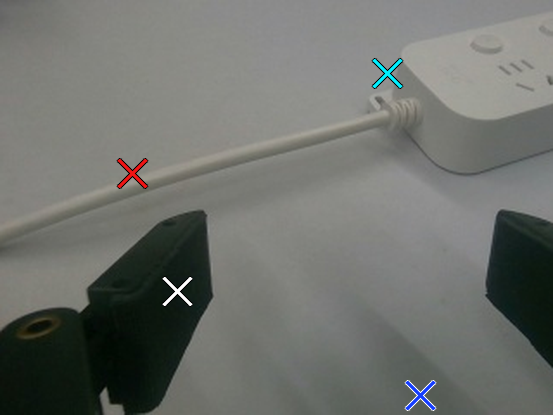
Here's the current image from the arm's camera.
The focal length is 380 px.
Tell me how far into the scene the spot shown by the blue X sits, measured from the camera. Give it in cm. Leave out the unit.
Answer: 11.1
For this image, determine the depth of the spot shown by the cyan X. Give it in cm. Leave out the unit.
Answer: 22.0
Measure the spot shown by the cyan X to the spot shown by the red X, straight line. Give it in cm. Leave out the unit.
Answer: 15.4
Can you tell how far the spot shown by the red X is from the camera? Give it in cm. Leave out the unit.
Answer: 18.6
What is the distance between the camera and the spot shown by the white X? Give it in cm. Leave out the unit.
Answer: 7.8
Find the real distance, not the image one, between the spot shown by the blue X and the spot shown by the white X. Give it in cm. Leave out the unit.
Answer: 8.3
